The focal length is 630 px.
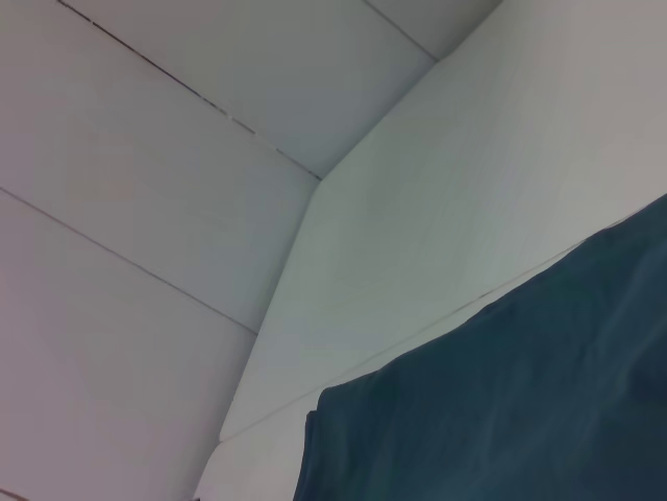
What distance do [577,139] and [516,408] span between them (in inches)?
9.93

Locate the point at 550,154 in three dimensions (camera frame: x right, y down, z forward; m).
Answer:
(0.191, -0.089, 0.575)

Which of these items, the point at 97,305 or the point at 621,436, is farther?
the point at 97,305

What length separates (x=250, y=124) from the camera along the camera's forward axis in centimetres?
128.7

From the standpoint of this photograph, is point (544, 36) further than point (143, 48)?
No

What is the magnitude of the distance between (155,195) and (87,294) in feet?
0.743

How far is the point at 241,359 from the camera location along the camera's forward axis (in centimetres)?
110.0

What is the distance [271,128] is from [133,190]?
311 mm

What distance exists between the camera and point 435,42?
1.037 meters

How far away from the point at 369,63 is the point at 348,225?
0.306 m

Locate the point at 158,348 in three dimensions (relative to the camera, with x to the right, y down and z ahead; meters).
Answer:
(-0.293, 0.154, 1.030)

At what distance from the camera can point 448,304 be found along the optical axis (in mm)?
586

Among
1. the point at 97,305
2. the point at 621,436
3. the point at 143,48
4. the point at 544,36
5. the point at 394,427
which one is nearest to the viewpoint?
the point at 621,436

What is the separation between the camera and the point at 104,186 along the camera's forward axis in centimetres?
109.3

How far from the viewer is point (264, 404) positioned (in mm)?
881

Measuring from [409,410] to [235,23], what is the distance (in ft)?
2.674

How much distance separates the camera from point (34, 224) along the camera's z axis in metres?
1.004

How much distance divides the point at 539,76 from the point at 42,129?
0.811 metres

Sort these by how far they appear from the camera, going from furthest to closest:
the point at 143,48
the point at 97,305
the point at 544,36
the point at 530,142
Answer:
the point at 143,48, the point at 97,305, the point at 544,36, the point at 530,142

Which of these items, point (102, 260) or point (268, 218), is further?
point (268, 218)

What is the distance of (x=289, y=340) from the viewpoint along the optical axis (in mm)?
940

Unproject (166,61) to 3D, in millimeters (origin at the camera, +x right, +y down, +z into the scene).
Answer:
(-331, -367, 1214)

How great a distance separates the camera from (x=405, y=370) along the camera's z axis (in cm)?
58.6
